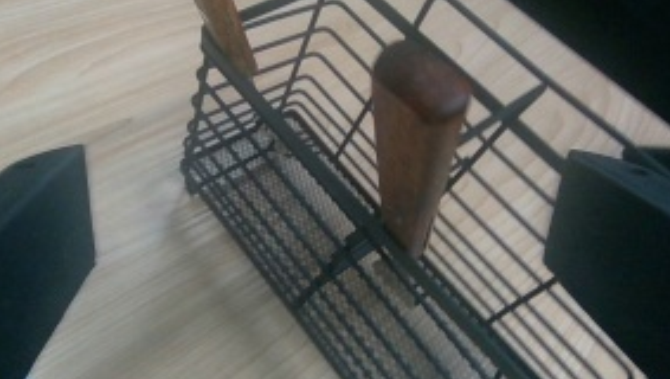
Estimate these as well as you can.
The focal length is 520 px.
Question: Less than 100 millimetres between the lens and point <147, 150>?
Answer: No

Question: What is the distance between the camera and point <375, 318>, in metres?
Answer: It's 0.281 metres away.

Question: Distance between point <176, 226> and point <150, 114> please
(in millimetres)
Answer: I get 79 millimetres.

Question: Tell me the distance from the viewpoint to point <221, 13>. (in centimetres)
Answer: About 16.4 centimetres from the camera.

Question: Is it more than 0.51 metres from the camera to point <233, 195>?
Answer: No

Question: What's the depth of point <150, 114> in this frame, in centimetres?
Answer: 30.6 centimetres from the camera.

